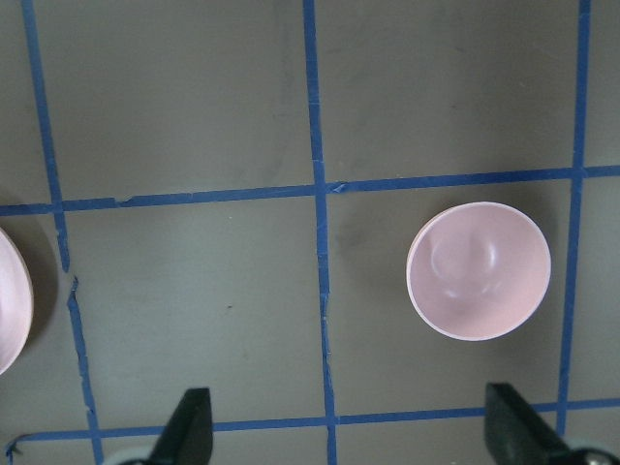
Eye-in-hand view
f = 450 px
The bowl @ (479, 261): how far in front of the fingers, along the direction the hand points, in m? Reply in plain English. 0.261 m forward.
wrist view, how much up or down to line the jaws with the bowl @ (479, 261), in m? Reply in plain English. It's 0.006 m up.
How far should the hand move laterally to line up with the bowl @ (479, 261), in m? Reply in plain English. Looks like 0.141 m to the right.
